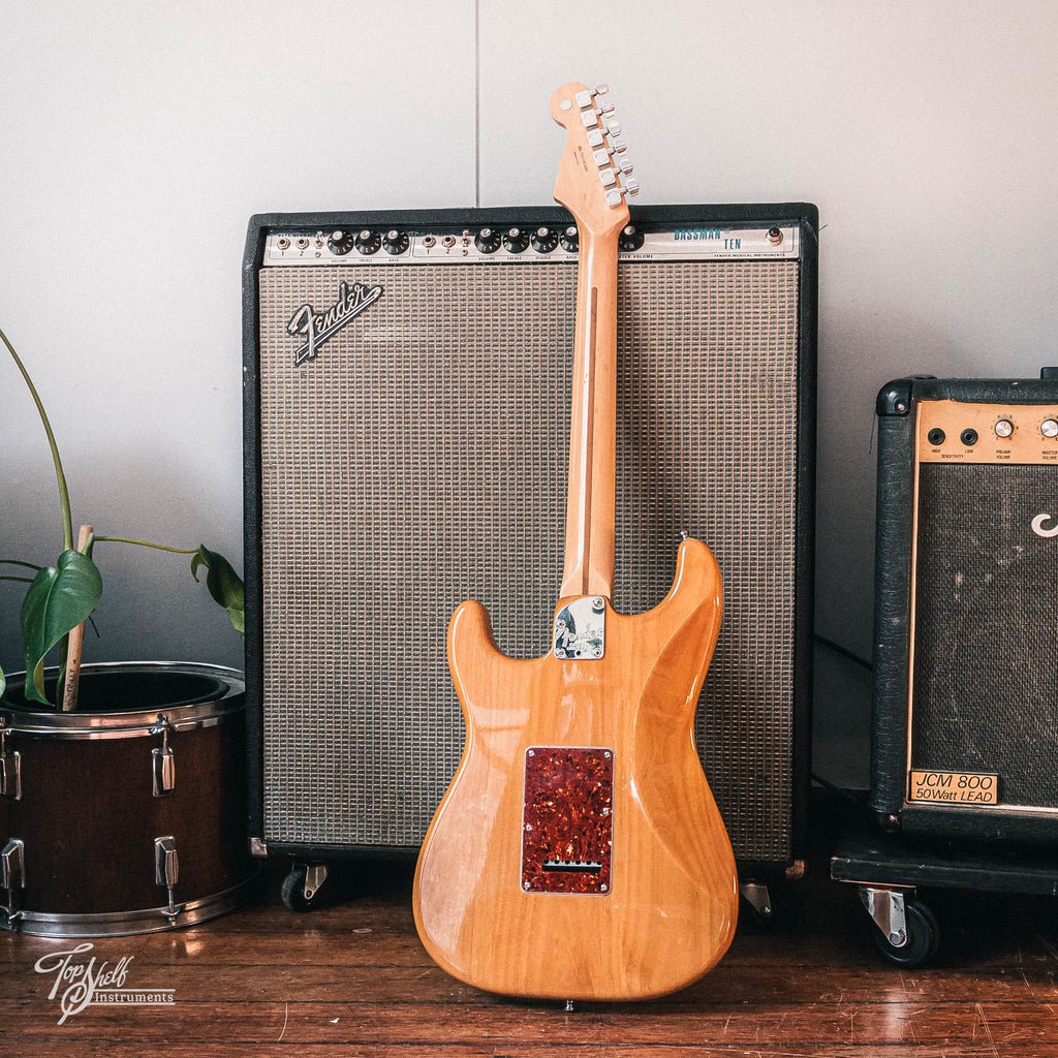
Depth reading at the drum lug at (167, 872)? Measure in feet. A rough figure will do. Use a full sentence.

Measured from the camera, the drum lug at (167, 872) is 5 feet away.

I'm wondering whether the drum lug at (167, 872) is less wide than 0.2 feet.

Yes.

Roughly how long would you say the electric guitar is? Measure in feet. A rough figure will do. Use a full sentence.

Along its longest axis, the electric guitar measures 3 feet.

